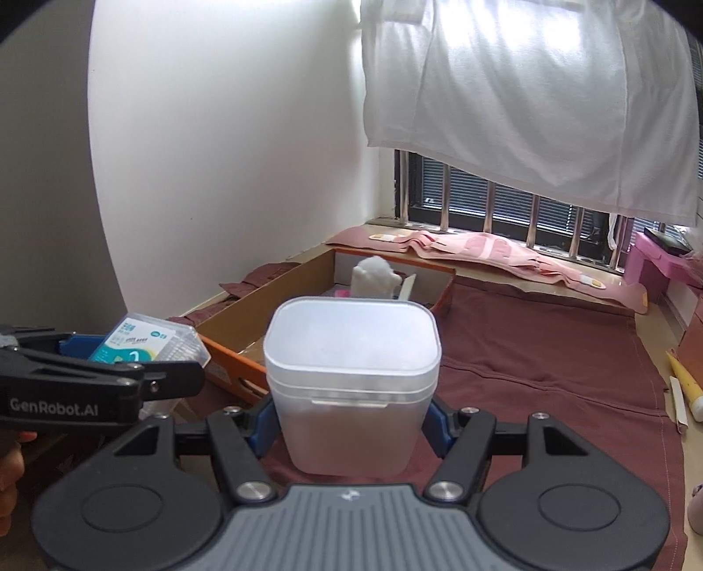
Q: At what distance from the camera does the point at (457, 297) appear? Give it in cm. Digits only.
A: 56.3
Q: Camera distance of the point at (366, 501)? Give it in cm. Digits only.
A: 5.4
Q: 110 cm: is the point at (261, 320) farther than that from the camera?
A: nope
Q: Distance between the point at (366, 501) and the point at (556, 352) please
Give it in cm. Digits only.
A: 47.0
